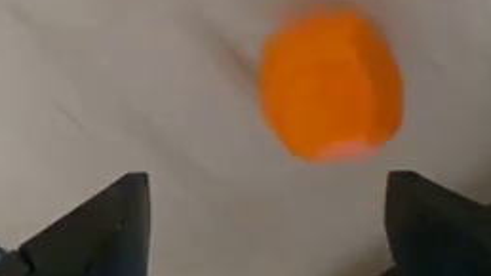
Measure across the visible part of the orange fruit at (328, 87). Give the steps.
Real span ≈ 3.5 cm
Opposite edges: (264, 113), (395, 61)
Span in pixels = √((395 - 264)² + (113 - 61)²) = 141 px
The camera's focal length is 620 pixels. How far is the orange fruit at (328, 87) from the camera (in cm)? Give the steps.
Distance from the camera = focal length · real span / span in pixels = 620 · 3.5 / 141 = 15.4 cm
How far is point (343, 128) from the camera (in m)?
0.150
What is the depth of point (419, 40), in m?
0.176
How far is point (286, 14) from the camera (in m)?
0.179
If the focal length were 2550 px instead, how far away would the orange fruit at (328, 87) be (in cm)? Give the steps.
Distance from the camera = focal length · real span / span in pixels = 2550 · 3.5 / 141 = 63.3 cm
